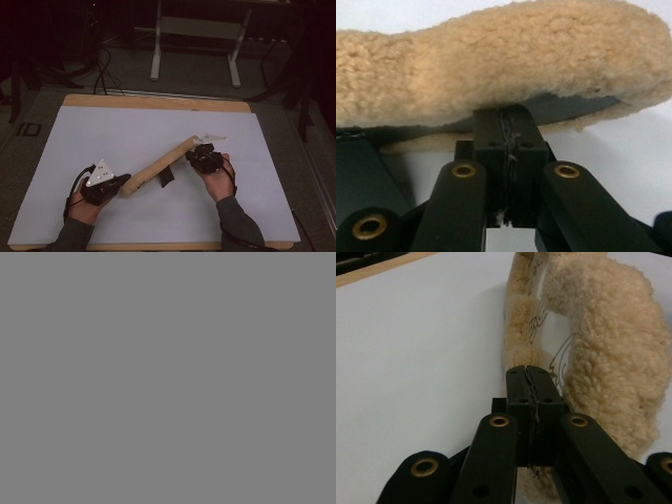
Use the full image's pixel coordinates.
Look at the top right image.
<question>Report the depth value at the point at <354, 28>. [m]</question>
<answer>0.246 meters</answer>
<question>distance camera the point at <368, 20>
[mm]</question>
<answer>252 millimeters</answer>
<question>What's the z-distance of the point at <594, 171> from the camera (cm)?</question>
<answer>19.7 centimeters</answer>
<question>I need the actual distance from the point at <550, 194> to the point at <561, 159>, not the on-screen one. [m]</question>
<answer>0.130 meters</answer>
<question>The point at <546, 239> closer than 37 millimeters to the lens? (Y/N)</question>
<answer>N</answer>
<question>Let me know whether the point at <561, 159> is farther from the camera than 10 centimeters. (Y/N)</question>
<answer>Y</answer>
